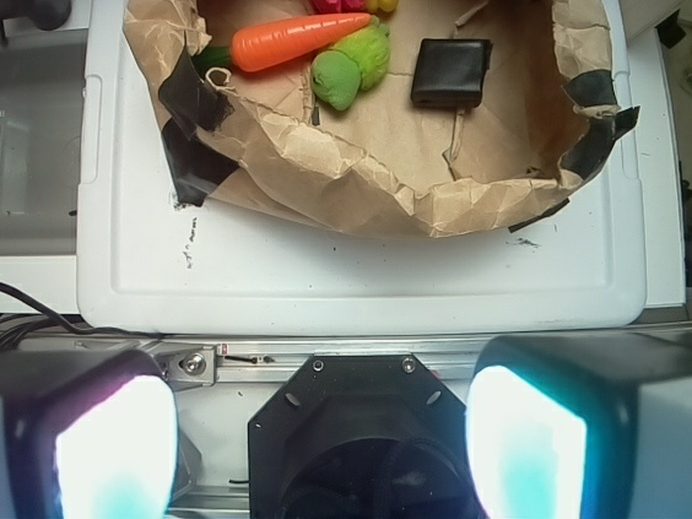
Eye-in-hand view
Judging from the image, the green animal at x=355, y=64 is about 64 mm long.
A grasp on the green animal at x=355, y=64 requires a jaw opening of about 38 mm.
